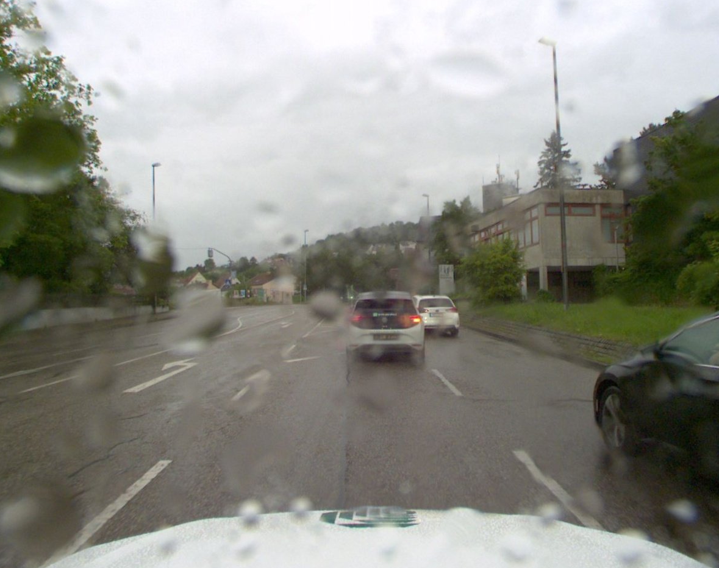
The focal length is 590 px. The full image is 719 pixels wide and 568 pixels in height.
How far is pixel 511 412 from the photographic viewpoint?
24.0 ft

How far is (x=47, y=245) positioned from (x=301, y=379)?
19950 millimetres

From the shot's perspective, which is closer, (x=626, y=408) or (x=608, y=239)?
(x=626, y=408)

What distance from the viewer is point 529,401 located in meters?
8.07

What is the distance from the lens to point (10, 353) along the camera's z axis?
679 inches

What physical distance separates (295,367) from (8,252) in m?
21.0

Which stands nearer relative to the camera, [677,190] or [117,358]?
[117,358]

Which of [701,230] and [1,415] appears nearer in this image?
[1,415]

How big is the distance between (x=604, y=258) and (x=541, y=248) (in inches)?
165

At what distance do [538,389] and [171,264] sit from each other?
34627 millimetres

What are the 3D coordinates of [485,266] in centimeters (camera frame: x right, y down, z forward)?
(592, -80, 2781)

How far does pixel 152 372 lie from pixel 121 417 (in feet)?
14.1

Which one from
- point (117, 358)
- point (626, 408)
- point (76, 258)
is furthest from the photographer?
point (76, 258)

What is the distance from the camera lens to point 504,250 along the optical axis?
92.7 ft

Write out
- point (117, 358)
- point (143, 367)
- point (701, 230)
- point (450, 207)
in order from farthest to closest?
point (450, 207) → point (701, 230) → point (117, 358) → point (143, 367)

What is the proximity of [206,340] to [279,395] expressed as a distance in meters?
11.2

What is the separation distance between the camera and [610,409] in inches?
214

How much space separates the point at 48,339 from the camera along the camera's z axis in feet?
72.8

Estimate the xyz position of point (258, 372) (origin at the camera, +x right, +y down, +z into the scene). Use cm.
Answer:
(-193, 168, 1139)

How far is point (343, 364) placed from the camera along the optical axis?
40.3 ft

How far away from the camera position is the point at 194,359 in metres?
13.8

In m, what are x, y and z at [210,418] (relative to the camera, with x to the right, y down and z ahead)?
(-1.80, 1.61, 7.13)

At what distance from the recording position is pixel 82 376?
11.2 m
